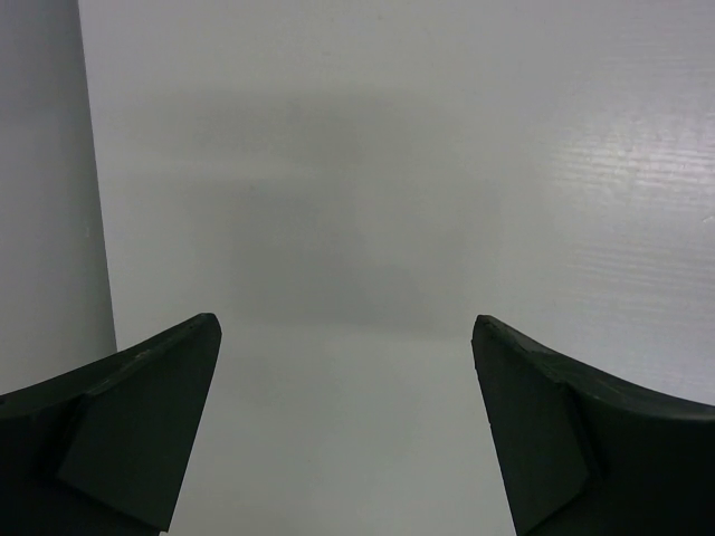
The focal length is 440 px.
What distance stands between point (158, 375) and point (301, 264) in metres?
0.193

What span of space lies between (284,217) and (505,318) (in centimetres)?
15.5

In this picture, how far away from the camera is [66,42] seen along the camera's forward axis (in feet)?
1.141

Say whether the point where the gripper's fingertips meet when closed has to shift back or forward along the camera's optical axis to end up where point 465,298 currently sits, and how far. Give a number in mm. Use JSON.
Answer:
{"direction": "forward", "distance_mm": 120}

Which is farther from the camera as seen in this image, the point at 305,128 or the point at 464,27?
the point at 305,128

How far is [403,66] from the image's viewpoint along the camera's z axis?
0.806 feet

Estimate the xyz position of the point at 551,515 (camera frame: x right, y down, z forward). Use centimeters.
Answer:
(3.9, 4.9, 8.8)

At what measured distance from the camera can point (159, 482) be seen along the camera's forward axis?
0.348 ft

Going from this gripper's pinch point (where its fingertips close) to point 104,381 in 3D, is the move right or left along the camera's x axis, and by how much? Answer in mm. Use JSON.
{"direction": "left", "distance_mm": 46}

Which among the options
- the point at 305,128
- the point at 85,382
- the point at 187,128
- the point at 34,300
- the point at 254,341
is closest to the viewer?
the point at 85,382

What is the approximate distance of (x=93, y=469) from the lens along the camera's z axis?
0.264 feet

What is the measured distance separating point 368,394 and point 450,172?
160 millimetres

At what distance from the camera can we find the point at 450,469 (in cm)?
30.3

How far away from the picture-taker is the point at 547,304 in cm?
25.6

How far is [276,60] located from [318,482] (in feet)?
0.997

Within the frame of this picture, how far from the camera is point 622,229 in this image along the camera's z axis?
0.770 ft

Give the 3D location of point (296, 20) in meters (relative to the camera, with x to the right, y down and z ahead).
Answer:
(-0.038, -0.150, 0.256)

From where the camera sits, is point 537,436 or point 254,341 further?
point 254,341

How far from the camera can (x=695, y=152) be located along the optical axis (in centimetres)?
21.7

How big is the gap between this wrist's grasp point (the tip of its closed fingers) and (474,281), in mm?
138

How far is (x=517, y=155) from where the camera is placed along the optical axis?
24.1 centimetres

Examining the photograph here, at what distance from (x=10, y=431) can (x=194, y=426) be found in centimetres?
7.1

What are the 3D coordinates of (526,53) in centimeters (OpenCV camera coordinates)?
(8.7, -11.6, 22.7)

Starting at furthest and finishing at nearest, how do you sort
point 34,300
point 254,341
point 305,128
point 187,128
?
point 34,300, point 254,341, point 187,128, point 305,128

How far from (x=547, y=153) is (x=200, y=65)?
222 mm

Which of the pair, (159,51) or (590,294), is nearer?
(590,294)

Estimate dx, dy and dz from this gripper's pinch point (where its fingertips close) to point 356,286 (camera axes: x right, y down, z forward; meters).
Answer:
(0.003, -0.008, 0.139)
